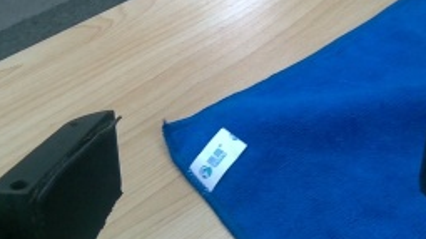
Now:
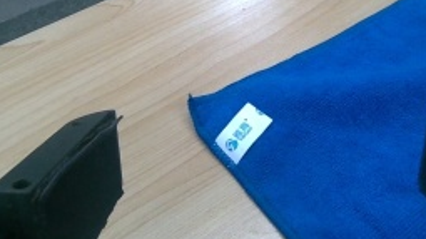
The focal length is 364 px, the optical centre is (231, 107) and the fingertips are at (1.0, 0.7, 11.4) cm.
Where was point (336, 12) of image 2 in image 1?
[315, 28]
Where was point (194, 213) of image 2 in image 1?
out of view
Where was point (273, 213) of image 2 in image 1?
out of view
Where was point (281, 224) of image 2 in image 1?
out of view
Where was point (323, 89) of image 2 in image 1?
[298, 111]
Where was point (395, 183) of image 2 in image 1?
[370, 207]
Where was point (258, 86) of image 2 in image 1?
[233, 109]
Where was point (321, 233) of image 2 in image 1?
out of view
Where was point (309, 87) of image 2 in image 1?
[284, 110]
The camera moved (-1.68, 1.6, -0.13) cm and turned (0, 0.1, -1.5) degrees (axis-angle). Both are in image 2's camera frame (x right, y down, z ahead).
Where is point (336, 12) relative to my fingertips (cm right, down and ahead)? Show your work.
In image 1: (315, 28)
Lens distortion: small
Without the rotation = (315, 28) rotated by (0, -0.1, 1.5) degrees = (316, 30)
Shift in x = 316 - 336 = -20 px
Pixels from centre = 316 - 231 = 85 px
Depth = (focal length * move right - pixels from centre * move ahead) / shift = (364 * (-1.68) - 85 * (-0.13)) / (-20) = (-611.52 - (-11.05)) / (-20) = -600.47 / (-20) = 30.0 cm
Right of the camera = (x - centre x) * depth / focal length = (336 - 231) * 30.0 / 364 = 8.7 cm
Down from the camera = (y - centre y) * depth / focal length = (12 - 107) * 30.0 / 364 = -7.8 cm
Offset = (right, down, depth) - fingertips = (8.7, -7.8, 30.0) - (1.0, 0.7, 11.4) = (7.7, -8.5, 18.6) cm
Would closing now pinch that exact spot? no
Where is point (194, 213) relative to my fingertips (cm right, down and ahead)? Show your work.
In image 1: out of view, so can't triangulate
Estimated depth: about 20.5 cm
Right of the camera = (x - centre x) * depth / focal length = (194 - 231) * 20.5 / 364 = -2.1 cm
Down from the camera = (y - centre y) * depth / focal length = (213 - 107) * 20.5 / 364 = 6.0 cm
Offset = (right, down, depth) - fingertips = (-2.1, 6.0, 20.5) - (1.0, 0.7, 11.4) = (-3.1, 5.3, 9.1) cm
Would closing now pinch that exact spot? no
